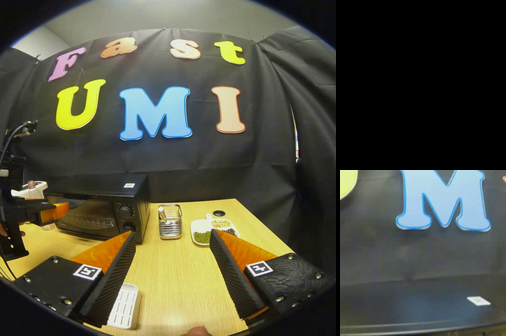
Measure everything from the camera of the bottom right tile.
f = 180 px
Measure how much further back the spot at pixel (430, 289) is relative to the small white sticker at (478, 301). Answer in a sentence.
Compared with the small white sticker at (478, 301), the spot at pixel (430, 289) is farther from the lens by 7.2 cm.
Can you tell how far the spot at pixel (489, 187) is from the camera? Answer in a sentence.
In camera coordinates, the spot at pixel (489, 187) has a depth of 68.4 cm.
Compute the depth of the spot at pixel (410, 245) in camera coordinates. Answer in a sentence.
The camera sees the spot at pixel (410, 245) at a depth of 60.5 cm.
what's the real distance the small white sticker at (478, 301) to the spot at pixel (432, 181)
Answer in a sentence.
The Euclidean distance from the small white sticker at (478, 301) to the spot at pixel (432, 181) measures 51.2 cm.
Quick one: depth of the spot at pixel (432, 181)? Answer in a sentence.
The estimated depth of the spot at pixel (432, 181) from the camera is 61.8 cm.
Which is nearer to the camera, would you say: the spot at pixel (458, 238) or the spot at pixel (362, 322)? Answer in a sentence.
For the spot at pixel (458, 238) versus the spot at pixel (362, 322), closer to the camera is the spot at pixel (362, 322).
